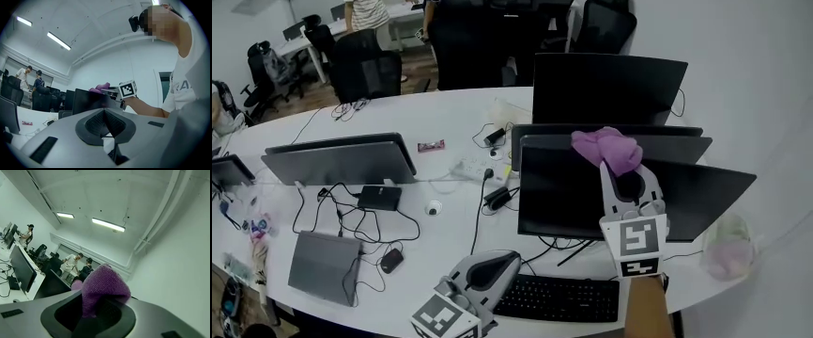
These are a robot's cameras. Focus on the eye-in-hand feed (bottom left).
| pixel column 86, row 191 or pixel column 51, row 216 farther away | pixel column 51, row 216 |
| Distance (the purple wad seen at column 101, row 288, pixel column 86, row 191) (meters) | 3.04 |
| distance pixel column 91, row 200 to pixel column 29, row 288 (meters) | 3.08 |
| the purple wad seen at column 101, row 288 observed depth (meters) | 0.08 |
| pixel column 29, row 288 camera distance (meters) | 0.39 |
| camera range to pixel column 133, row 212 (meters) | 2.19 |
